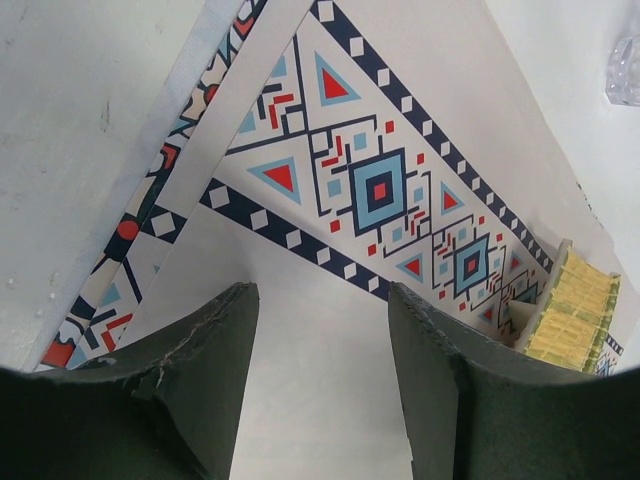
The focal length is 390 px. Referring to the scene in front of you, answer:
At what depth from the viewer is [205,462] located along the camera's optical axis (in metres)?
0.089

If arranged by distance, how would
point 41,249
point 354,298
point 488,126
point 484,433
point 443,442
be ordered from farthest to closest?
1. point 488,126
2. point 354,298
3. point 41,249
4. point 443,442
5. point 484,433

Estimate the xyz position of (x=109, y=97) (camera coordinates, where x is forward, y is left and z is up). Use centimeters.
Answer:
(11.2, 6.1, 4.2)

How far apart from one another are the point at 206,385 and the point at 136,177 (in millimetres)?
69

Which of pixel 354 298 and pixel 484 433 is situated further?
pixel 354 298

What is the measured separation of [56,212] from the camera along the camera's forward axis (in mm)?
112

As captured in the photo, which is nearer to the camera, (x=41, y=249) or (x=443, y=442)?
(x=443, y=442)

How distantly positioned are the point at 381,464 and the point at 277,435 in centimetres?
9.7

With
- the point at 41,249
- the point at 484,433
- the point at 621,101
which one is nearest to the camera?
the point at 484,433

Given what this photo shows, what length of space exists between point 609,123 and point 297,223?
0.956 ft

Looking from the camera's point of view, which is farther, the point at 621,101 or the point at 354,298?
the point at 621,101

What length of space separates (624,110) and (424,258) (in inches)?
9.67

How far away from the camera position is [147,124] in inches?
4.69

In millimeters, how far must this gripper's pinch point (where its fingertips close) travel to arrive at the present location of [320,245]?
27

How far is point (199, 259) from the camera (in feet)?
0.460

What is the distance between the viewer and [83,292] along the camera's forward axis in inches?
4.77

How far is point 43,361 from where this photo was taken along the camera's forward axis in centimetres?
12.0

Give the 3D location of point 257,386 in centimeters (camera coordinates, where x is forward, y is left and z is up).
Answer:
(17.1, 2.8, -6.2)

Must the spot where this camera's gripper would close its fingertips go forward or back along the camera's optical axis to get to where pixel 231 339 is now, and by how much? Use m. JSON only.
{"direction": "back", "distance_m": 0.038}

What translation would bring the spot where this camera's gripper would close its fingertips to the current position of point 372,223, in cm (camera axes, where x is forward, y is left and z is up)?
(3.5, -2.4, 2.8)

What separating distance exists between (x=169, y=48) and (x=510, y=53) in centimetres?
18.1

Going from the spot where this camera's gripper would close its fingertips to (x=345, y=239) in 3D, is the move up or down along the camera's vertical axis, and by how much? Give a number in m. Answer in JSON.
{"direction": "up", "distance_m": 0.020}

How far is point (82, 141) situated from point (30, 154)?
0.013m

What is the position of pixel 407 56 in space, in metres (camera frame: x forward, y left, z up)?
(0.169, -0.038, 0.082)

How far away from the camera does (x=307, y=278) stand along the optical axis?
6.72 inches

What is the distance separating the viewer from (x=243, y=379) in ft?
0.425

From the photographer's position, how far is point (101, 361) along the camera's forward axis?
7.4 cm
